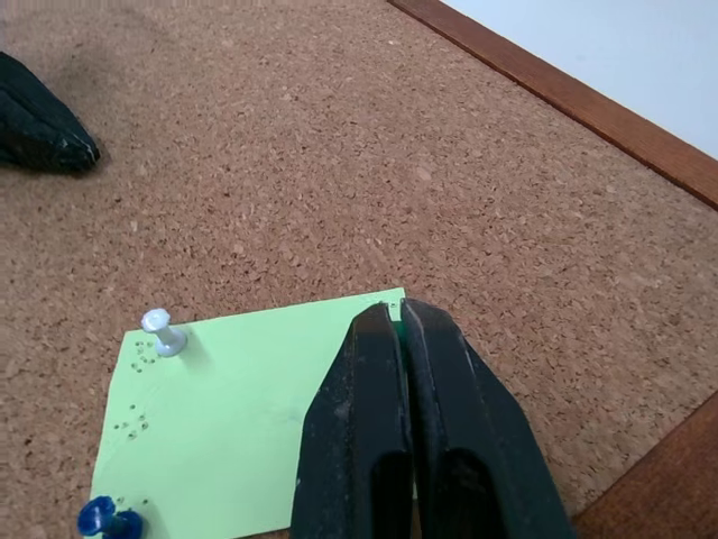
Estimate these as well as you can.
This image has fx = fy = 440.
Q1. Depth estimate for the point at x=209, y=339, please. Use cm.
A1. 11.3 cm

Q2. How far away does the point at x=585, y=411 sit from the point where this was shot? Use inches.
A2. 3.9 in

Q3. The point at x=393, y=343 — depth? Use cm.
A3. 7.7 cm

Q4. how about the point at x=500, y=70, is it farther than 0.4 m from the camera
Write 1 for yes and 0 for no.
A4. 0

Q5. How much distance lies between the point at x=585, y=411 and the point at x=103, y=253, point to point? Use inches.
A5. 5.4 in

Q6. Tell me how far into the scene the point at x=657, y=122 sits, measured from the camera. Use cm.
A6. 15.8 cm

